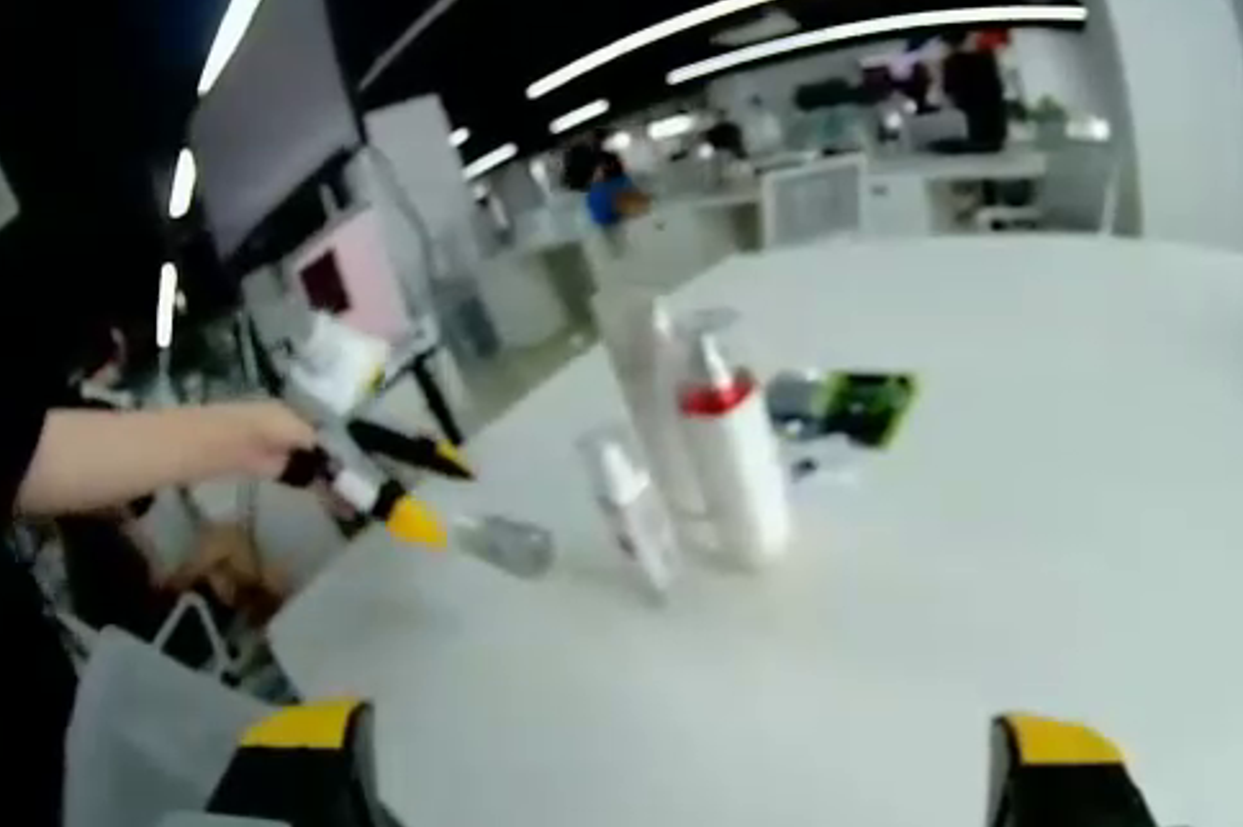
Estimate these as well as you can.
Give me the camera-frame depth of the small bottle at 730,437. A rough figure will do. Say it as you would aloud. Three hundred millimetres.
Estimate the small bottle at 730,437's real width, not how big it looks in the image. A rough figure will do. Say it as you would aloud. Forty-seven millimetres.
